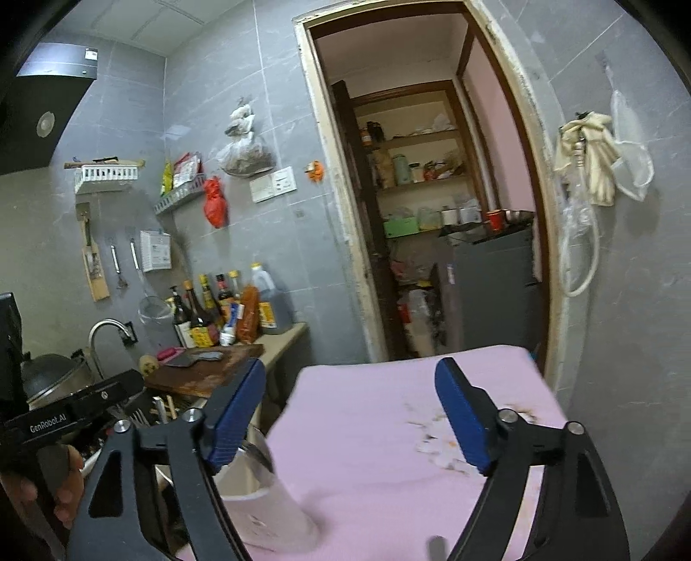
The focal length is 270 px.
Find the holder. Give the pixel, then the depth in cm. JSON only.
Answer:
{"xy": [259, 496], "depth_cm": 16.5}

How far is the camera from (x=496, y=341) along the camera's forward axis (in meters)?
1.184

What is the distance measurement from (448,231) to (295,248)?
1338 millimetres

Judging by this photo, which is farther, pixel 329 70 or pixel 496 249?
pixel 329 70

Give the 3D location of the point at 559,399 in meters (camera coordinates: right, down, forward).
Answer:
(0.914, 0.466, 0.796)

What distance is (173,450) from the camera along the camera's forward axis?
54 mm

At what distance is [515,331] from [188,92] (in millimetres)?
1986

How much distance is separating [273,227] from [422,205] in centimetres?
150.0

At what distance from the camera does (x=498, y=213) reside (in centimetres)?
113.9

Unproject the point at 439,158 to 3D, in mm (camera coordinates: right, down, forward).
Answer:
(748, -1080, 1875)

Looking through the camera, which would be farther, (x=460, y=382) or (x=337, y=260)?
(x=337, y=260)

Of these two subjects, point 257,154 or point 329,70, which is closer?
point 257,154

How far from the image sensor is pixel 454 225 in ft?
6.061

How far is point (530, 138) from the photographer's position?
63.1 cm

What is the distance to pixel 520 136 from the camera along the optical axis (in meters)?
0.696

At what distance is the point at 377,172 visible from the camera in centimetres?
193.9

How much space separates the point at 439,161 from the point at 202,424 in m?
2.252

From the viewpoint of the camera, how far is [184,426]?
6.5cm
